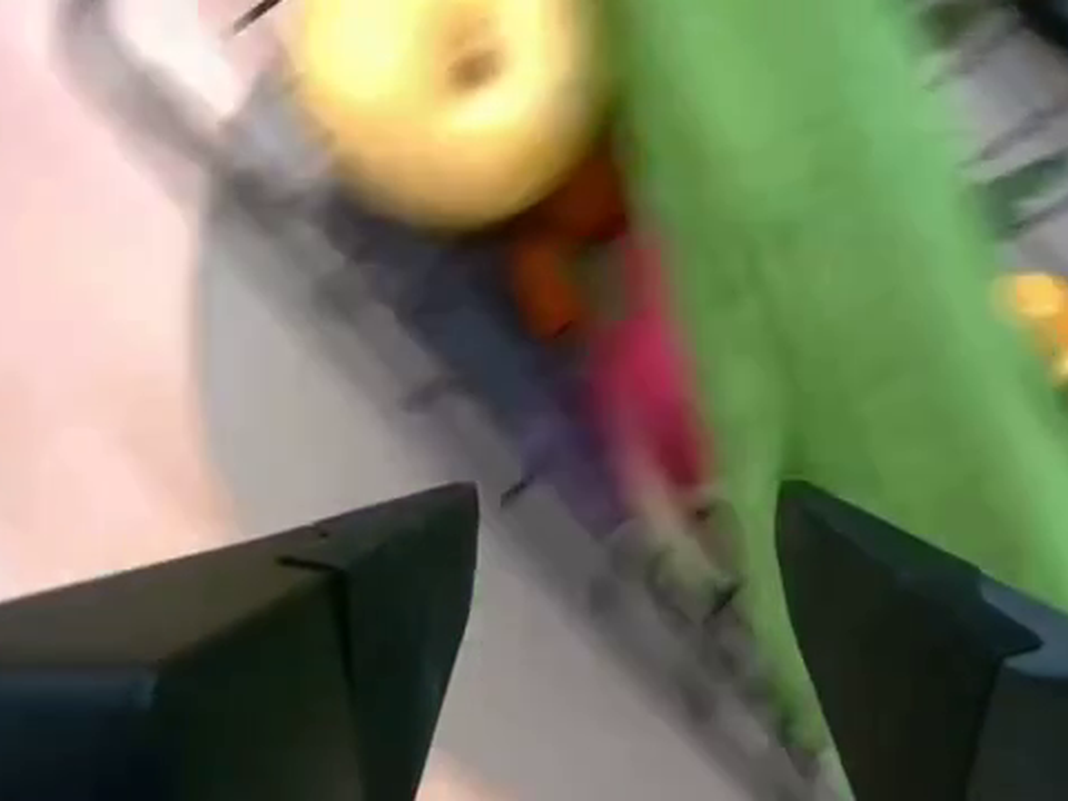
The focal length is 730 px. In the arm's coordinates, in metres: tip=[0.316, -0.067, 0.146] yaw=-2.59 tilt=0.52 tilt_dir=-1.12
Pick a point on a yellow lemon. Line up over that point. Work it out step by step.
Yellow lemon: at (437, 90)
Going straight down, the gripper lands at: (557, 523)
Gap right in the image ≈ -0.034 m
Gap up in the image ≈ 0.094 m
Image right, in the arm's axes = (cos(yaw), sin(yaw)) = (cos(-2.59), sin(-2.59)) = (-0.852, -0.524)
Image up, in the arm's axes = (-sin(yaw), cos(yaw)) = (0.524, -0.852)
Move = gap right × image right + gap up × image up = -0.034 × (-0.852, -0.524) + 0.094 × (0.524, -0.852) = (0.078, -0.062) m
New position = tip + move = (0.316, -0.067) + (0.078, -0.062) = (0.394, -0.129) m
Distance to move = √(0.078² + (-0.062)²) = 0.100 m
Lined up to begin with (within 0.02 m)? 0.100 ≥ 0.02, so no
